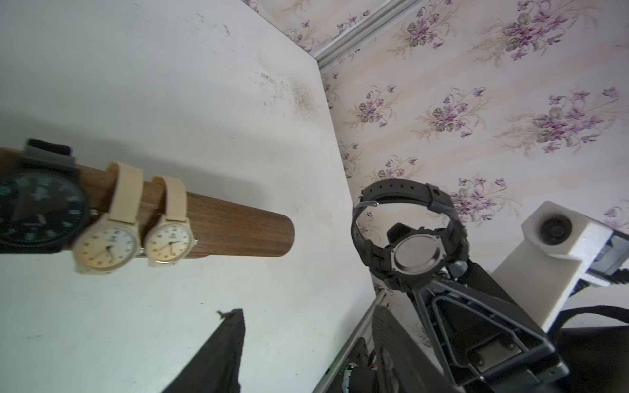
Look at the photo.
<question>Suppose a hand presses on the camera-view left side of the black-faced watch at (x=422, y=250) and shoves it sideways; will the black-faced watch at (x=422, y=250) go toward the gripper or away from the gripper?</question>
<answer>Away from the gripper.</answer>
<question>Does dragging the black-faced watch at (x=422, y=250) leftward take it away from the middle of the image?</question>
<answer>No.</answer>
